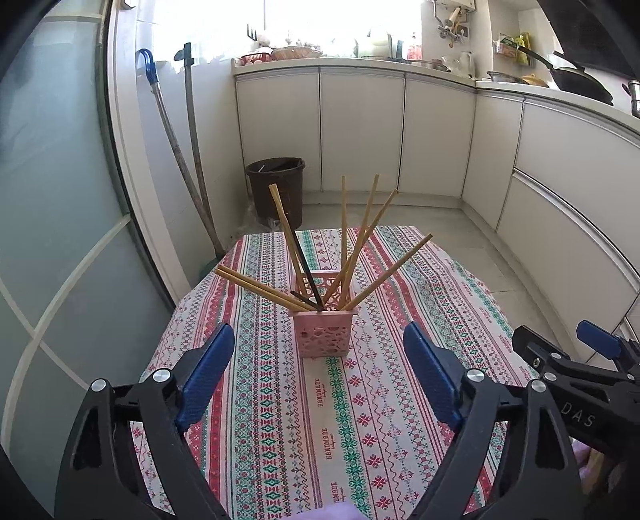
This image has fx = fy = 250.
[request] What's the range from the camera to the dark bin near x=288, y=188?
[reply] 0.976 m
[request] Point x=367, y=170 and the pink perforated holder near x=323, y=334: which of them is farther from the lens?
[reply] point x=367, y=170
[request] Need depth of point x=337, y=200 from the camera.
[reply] 1.296 m
